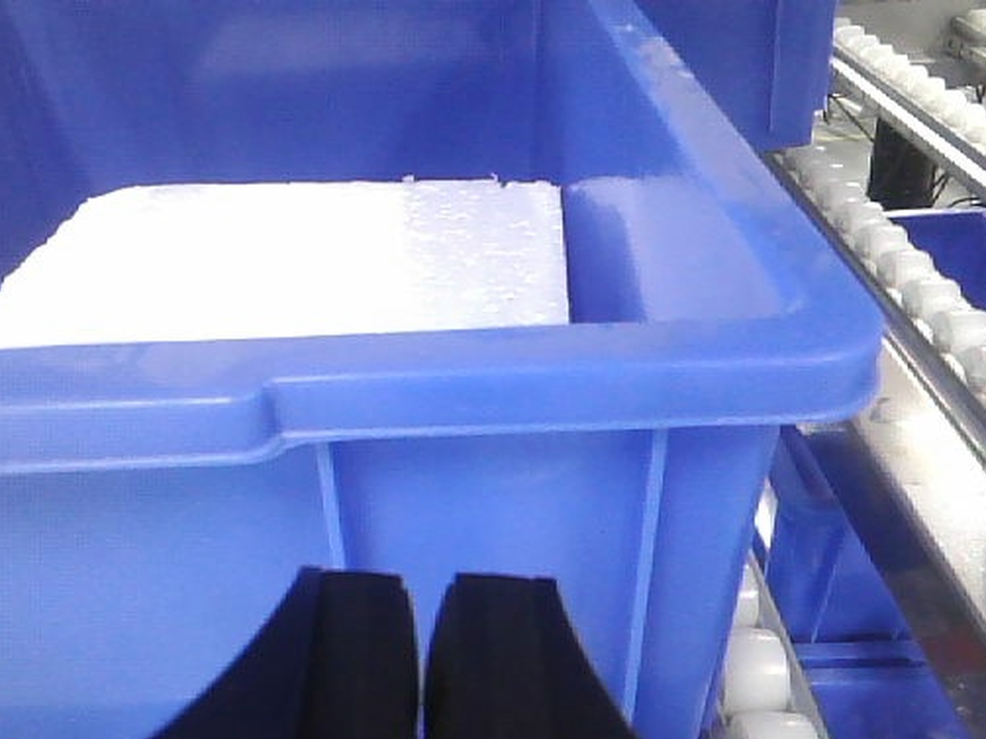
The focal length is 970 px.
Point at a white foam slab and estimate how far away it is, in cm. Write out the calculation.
Position in the image: (285, 257)
Endpoints: (15, 269), (564, 248)
Apparent span = √((564 - 15)² + (269 - 248)²) = 549 px
Real span ≈ 25.3 cm
Depth = focal length · real span / apparent span = 970 · 25.3 / 549 = 44.7 cm
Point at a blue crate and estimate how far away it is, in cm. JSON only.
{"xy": [383, 393], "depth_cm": 17.1}
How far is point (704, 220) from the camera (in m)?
0.232
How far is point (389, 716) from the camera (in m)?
0.088
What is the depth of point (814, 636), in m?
0.813
